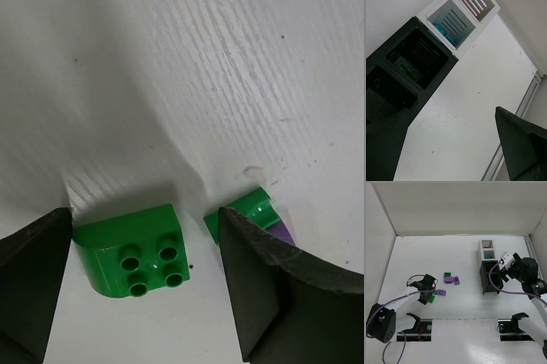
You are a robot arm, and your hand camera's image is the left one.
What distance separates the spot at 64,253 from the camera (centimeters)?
13.8 cm, roughly.

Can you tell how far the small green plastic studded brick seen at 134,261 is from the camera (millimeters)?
142 mm or so.

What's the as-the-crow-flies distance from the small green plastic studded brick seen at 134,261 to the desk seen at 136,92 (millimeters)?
67 mm

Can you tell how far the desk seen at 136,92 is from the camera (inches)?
That's 5.0 in.

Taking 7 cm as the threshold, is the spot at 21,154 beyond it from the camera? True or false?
true

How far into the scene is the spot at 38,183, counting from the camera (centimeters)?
It's 13.5 cm away.

